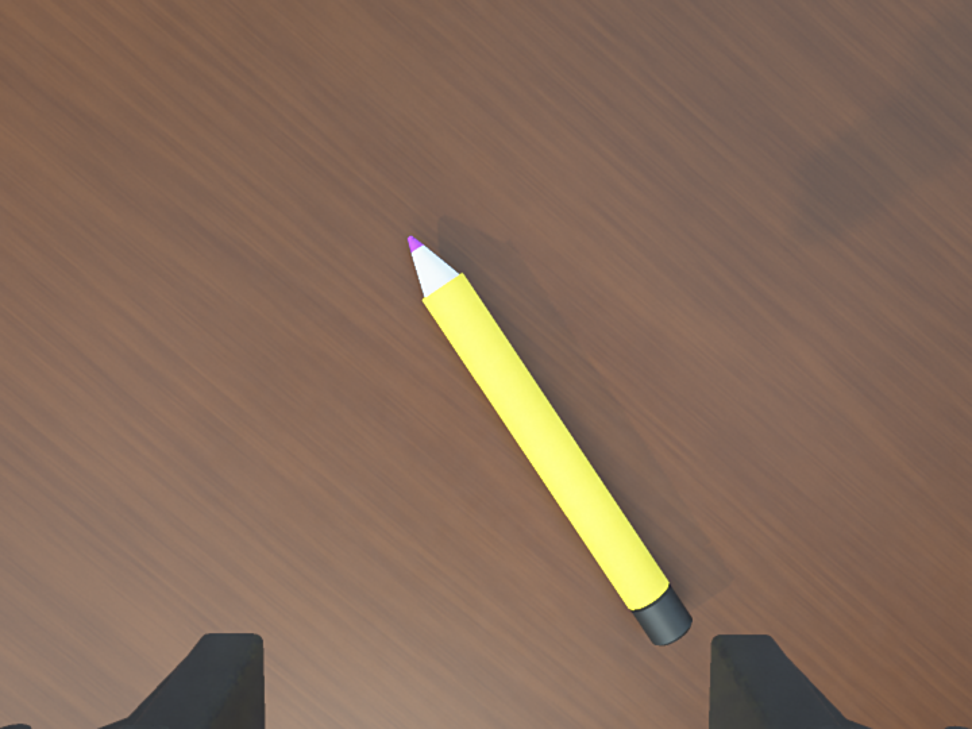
TCP to the marker seen at (551, 448) along tool axis: 9.0 cm
the marker seen at (551, 448) in-plane TCP correction: right: 1.6 cm, up: 2.1 cm
sideways and up-down TCP shift to the surface at (321, 74): left: 4.3 cm, up: 11.6 cm
